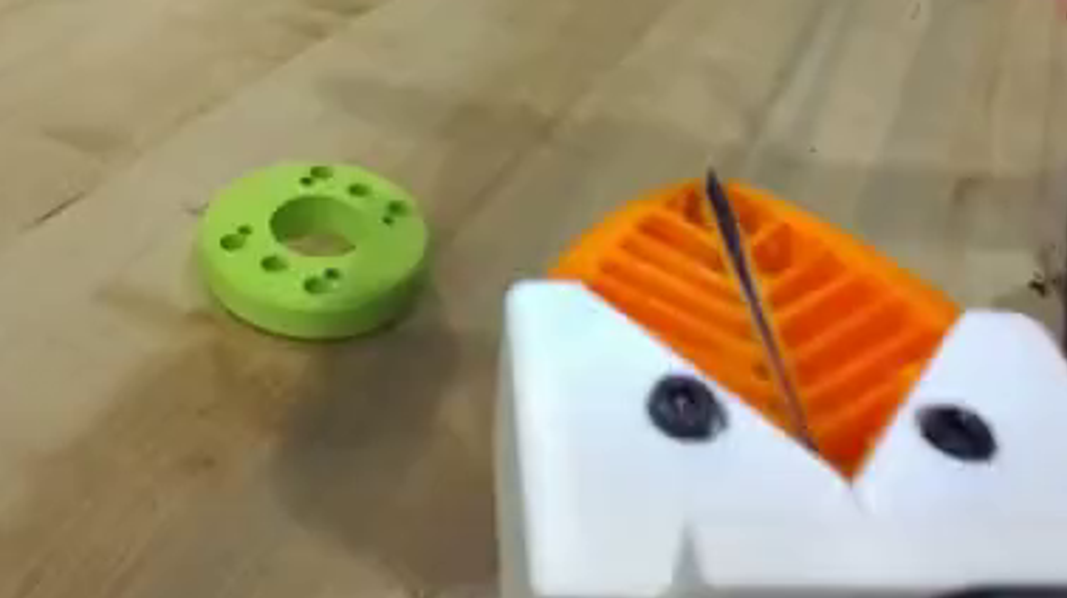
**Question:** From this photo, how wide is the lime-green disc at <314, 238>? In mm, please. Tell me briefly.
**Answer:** About 86 millimeters, judging by the image.

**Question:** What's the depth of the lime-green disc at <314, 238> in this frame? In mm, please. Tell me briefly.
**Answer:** Approximately 423 millimeters.

